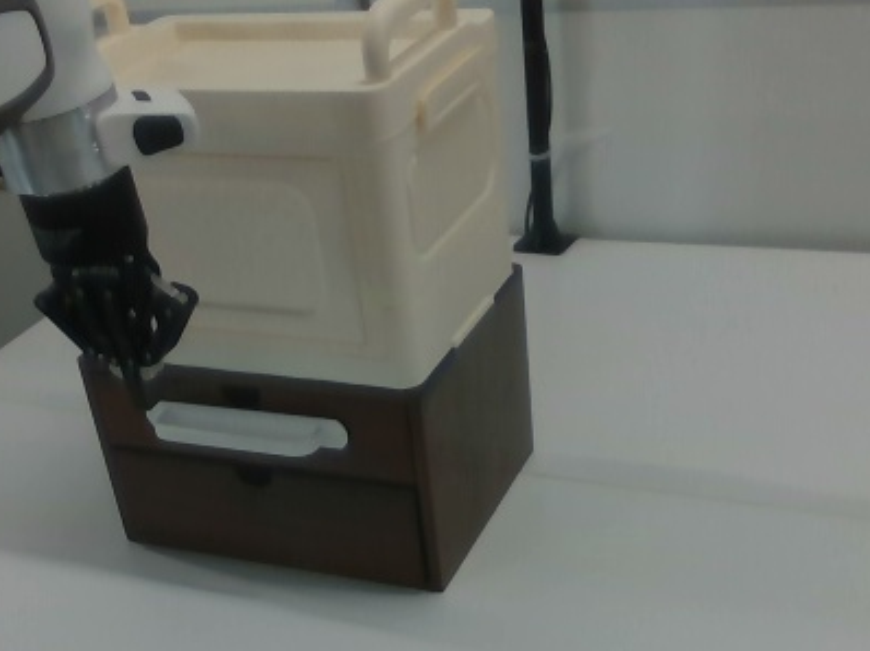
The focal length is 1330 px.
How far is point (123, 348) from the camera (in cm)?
93.8
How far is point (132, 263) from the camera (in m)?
0.89
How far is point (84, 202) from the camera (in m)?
0.85
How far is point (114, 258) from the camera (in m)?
0.88
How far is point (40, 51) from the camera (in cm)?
76.4
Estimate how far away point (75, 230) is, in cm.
85.9
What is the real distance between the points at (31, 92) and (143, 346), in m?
0.22
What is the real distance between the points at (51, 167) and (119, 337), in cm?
13.7
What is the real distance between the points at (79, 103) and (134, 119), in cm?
3.5
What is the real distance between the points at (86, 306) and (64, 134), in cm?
13.6
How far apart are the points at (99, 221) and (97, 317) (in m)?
0.08
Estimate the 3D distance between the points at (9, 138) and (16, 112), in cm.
6.0
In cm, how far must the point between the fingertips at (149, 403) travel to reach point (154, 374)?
3.0
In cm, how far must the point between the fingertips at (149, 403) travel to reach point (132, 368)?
3.7
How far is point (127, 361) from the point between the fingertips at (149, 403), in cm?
4.5
